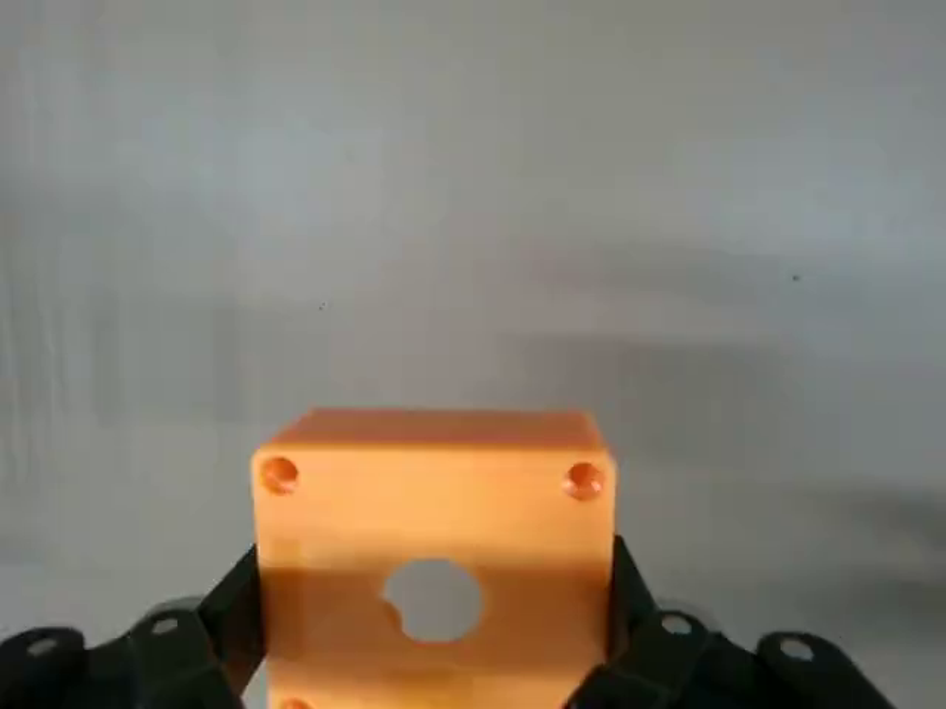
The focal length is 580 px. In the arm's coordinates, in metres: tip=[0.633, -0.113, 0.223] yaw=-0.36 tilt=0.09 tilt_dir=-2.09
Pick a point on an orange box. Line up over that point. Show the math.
Orange box: at (362, 494)
Where the gripper would land: (445, 548)
Offset right in the picture ≈ -0.014 m
Offset up in the picture ≈ 0.031 m
Picture right, in the arm's axes = (cos(yaw), sin(yaw)) = (cos(-0.36), sin(-0.36)) = (0.936, -0.352)
Picture up, in the arm's axes = (-sin(yaw), cos(yaw)) = (0.352, 0.936)
Move = offset right × picture right + offset up × picture up = -0.014 × (0.936, -0.352) + 0.031 × (0.352, 0.936) = (-0.002, 0.034) m
New position = tip + move = (0.633, -0.113) + (-0.002, 0.034) = (0.631, -0.079) m
Distance to move = √((-0.002)² + 0.034²) = 0.034 m
Already lined up (within 0.02 m)? 0.034 ≥ 0.02, so no
